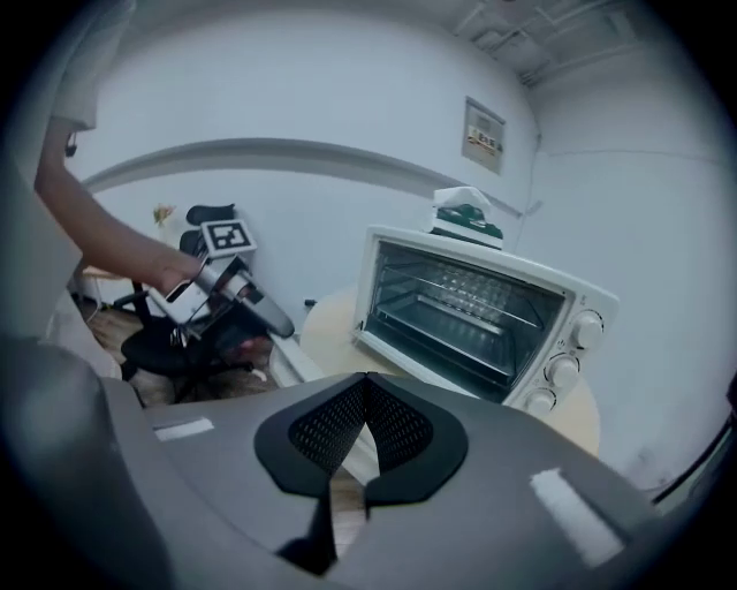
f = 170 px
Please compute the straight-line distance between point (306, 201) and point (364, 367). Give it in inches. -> 42 in
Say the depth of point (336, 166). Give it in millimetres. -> 966 mm
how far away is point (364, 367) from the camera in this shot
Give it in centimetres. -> 33 cm
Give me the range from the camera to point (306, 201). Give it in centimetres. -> 101 cm
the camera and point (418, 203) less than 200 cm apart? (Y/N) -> Y
